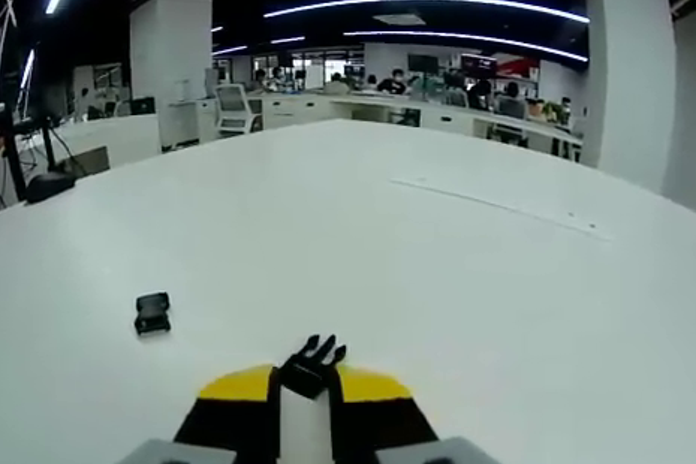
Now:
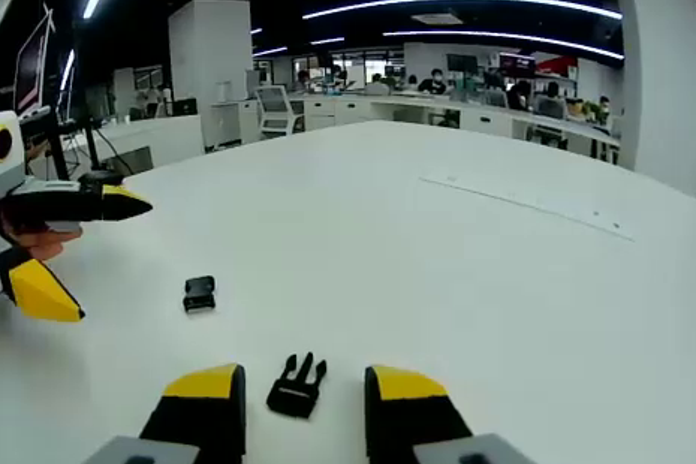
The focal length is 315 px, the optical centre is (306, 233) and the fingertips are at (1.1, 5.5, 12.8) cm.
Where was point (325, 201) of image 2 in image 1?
[288, 204]
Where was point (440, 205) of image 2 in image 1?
[412, 208]
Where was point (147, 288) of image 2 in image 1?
[96, 305]
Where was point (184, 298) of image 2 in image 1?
[136, 319]
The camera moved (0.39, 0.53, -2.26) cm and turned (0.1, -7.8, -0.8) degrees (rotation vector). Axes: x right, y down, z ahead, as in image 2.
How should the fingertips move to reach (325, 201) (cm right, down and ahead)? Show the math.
Same point in image 1: (288, 204)
Lens distortion: small
Corrected for the turn = (288, 204) rotated by (-0.1, 7.8, 0.8) degrees = (331, 205)
Parallax in x = 331 − 325 = 6 px, too small to triangulate
Depth ≈ 33.6 cm
Right of the camera = (x − centre x) × depth / focal length = (325 − 306) × 33.6 / 315 = 2.0 cm
Down from the camera = (y − centre y) × depth / focal length = (201 − 233) × 33.6 / 315 = -3.4 cm
Offset = (right, down, depth) − fingertips = (2.0, -3.4, 33.6) − (1.1, 5.5, 12.8) = (0.9, -8.9, 20.8) cm
Between the fingers? no
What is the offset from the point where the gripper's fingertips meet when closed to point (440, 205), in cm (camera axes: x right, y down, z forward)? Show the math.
Same point in image 1: (412, 208)
Lens distortion: too large to triangulate
Depth ≈ 31.0 cm
Right of the camera ≈ 14.2 cm
Down from the camera ≈ -2.9 cm
Offset = (right, down, depth) − fingertips = (14.2, -2.9, 31.0) − (1.1, 5.5, 12.8) = (13.1, -8.4, 18.2) cm
Between the fingers? no
